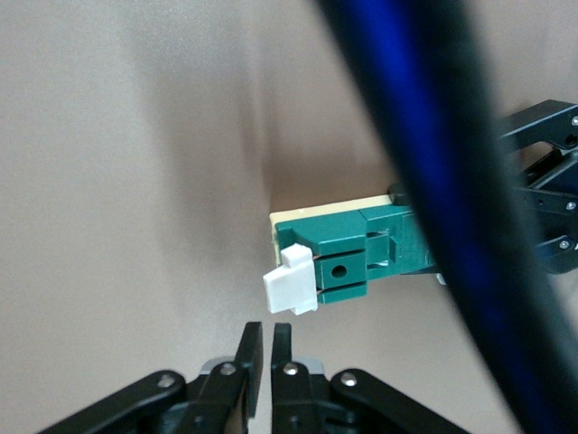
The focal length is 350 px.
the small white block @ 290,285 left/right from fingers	right 0.011 m
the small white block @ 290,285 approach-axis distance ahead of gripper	0.020 m
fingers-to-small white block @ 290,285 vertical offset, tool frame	up 0.023 m
